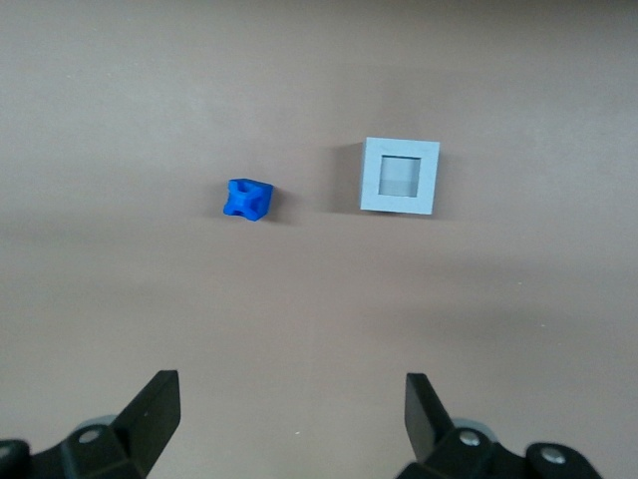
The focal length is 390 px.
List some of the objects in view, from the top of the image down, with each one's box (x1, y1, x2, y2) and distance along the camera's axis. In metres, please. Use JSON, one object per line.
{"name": "light blue square block", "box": [360, 138, 440, 215], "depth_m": 0.494}
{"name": "small blue plastic block", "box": [223, 179, 273, 222], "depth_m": 0.473}

